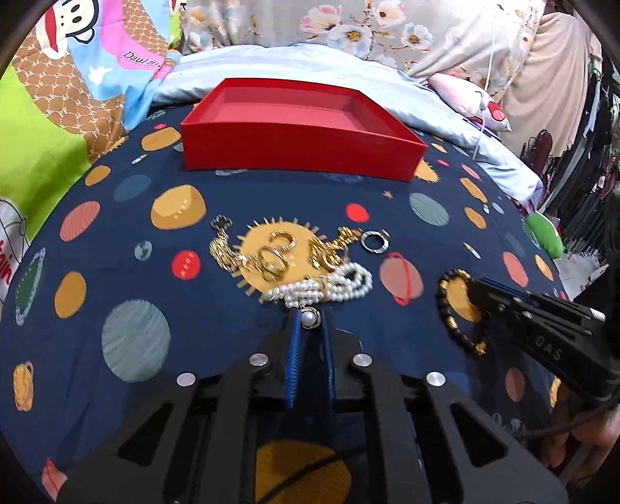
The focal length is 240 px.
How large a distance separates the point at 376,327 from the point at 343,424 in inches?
2.37

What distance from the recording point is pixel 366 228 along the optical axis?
0.611ft

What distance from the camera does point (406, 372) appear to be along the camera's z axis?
117 millimetres

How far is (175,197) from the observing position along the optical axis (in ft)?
0.557

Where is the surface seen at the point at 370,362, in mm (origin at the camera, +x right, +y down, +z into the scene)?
(21, 38, 74)

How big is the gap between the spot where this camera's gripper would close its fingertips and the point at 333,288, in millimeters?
21

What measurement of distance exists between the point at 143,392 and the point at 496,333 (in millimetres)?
241

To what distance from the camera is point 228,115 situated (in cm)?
29.5

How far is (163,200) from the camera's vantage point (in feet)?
0.544

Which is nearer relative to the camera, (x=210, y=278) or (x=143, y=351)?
(x=143, y=351)

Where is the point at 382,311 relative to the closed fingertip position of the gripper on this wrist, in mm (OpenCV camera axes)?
(45, 2, 10)

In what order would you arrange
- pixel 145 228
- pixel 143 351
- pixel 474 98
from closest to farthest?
pixel 143 351 < pixel 145 228 < pixel 474 98

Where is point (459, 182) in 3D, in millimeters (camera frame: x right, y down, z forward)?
(223, -104, 295)

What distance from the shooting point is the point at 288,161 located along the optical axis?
20.7 centimetres

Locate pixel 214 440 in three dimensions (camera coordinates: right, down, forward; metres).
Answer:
(-0.023, 0.045, 0.041)

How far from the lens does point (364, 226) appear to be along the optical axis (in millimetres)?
187

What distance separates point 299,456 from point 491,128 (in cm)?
134.9

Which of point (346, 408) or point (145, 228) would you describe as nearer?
point (346, 408)

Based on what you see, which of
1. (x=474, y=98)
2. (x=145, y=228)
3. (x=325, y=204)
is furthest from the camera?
(x=474, y=98)

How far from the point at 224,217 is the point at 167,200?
5.7 centimetres

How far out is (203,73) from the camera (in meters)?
0.366

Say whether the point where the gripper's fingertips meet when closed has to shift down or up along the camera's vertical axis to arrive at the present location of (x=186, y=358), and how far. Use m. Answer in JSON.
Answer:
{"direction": "down", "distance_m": 0.020}

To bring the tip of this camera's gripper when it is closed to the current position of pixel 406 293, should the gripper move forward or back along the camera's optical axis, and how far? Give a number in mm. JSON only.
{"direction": "forward", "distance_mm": 22}

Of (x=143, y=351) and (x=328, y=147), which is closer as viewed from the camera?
(x=143, y=351)

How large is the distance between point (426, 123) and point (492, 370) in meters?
0.478

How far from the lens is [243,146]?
18.8 cm

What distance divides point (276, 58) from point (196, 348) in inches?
37.95
